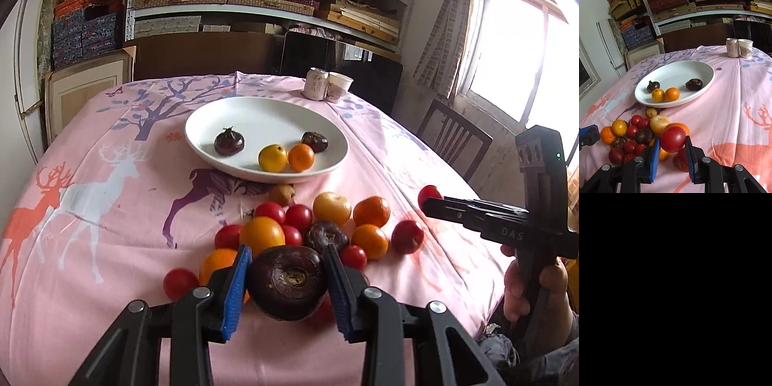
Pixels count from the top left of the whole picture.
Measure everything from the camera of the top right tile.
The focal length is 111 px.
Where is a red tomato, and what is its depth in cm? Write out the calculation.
Pixel: (673, 139)
Edge pixels: (673, 126), (673, 153)
Size in pixels = 153 − 126 = 27 px
Real size ≈ 2.9 cm
Depth = focal length × real size ÷ size in pixels = 111 × 2.9 ÷ 27 = 11.9 cm
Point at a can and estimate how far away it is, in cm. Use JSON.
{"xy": [732, 47], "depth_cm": 38.9}
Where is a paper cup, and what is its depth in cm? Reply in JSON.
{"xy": [745, 48], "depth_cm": 34.8}
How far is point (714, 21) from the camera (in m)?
0.902
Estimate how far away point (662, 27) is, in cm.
110.4
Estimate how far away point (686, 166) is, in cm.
13.7
